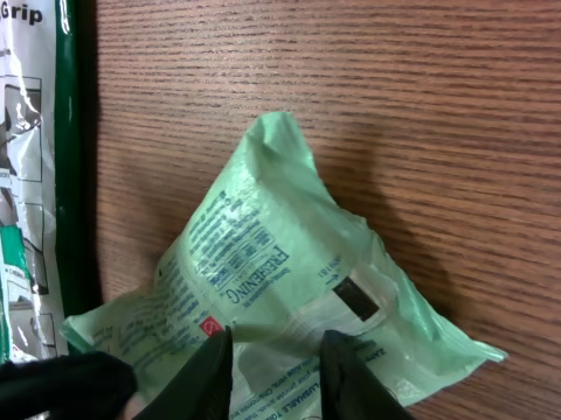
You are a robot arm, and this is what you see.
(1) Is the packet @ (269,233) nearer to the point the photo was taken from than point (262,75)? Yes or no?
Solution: yes
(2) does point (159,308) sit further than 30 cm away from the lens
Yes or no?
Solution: no
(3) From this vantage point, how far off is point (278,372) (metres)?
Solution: About 0.098 m.
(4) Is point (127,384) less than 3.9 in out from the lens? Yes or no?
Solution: no
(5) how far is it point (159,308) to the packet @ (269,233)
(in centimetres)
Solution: That's roughly 5.2 cm.
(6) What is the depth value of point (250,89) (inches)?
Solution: Approximately 4.6 in.
